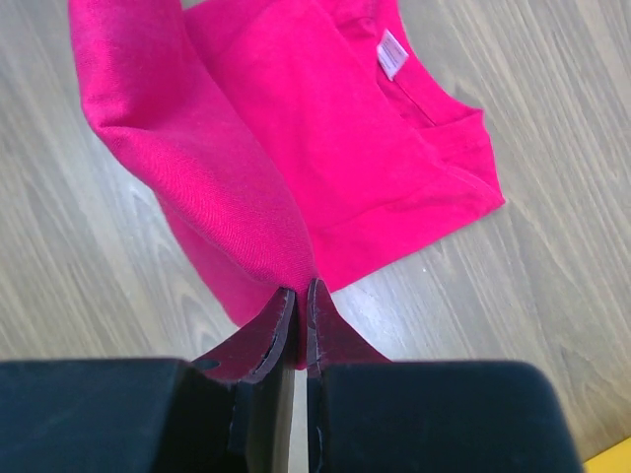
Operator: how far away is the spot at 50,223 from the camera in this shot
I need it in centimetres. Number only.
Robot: 31.4
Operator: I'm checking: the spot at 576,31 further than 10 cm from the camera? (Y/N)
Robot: Y
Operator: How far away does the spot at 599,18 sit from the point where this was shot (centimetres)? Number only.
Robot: 33.1
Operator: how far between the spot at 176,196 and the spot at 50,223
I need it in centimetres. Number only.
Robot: 24.2
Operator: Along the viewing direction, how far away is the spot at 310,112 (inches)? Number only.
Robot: 12.2
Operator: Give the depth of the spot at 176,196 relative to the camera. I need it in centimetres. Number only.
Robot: 13.9
